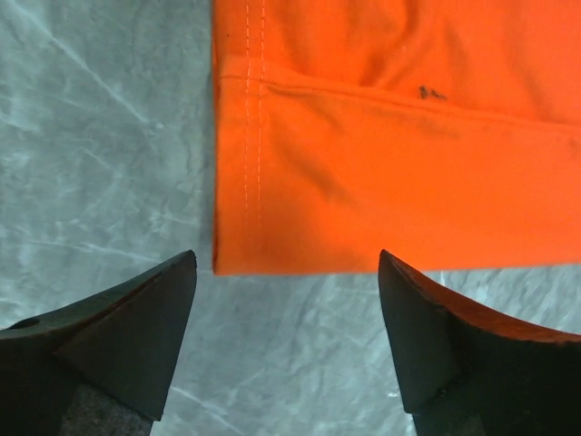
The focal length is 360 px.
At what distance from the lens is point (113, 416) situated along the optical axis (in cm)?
8.5

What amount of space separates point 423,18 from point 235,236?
12.2cm

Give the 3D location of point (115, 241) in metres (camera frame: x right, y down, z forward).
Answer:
(-0.079, 0.011, 0.155)

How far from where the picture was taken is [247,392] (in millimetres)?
207

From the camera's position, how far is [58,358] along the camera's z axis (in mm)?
65

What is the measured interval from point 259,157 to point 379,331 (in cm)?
12.8

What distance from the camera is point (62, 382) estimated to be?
0.07 metres

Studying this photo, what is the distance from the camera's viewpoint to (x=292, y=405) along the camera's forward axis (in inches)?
8.65

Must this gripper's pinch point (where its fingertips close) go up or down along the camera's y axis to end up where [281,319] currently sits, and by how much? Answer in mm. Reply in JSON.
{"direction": "down", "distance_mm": 37}

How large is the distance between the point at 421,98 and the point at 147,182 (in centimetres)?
12.4

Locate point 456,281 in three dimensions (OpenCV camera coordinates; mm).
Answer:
(93, 38, 209)

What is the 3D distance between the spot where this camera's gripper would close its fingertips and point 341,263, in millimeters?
43

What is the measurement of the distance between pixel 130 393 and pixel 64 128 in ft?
0.33

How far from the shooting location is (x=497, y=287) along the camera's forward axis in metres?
0.22

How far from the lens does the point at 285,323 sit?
193 mm

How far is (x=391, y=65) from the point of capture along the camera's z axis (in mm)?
149

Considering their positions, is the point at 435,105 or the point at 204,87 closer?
the point at 204,87

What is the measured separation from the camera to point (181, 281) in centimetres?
13.0

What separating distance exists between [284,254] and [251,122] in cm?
6.4

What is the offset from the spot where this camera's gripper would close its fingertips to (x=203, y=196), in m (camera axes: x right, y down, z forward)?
(-0.036, -0.027, 0.007)

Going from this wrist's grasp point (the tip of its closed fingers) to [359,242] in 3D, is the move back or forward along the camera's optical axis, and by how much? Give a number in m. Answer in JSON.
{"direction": "forward", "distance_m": 0.029}

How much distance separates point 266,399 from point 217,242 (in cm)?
11.0

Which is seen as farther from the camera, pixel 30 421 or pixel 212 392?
pixel 212 392

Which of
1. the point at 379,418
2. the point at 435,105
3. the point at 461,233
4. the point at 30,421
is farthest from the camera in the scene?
the point at 379,418

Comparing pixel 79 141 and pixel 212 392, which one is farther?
pixel 212 392

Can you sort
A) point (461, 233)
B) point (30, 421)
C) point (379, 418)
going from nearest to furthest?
1. point (30, 421)
2. point (461, 233)
3. point (379, 418)

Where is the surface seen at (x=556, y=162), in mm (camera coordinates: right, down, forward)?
(140, -29, 191)
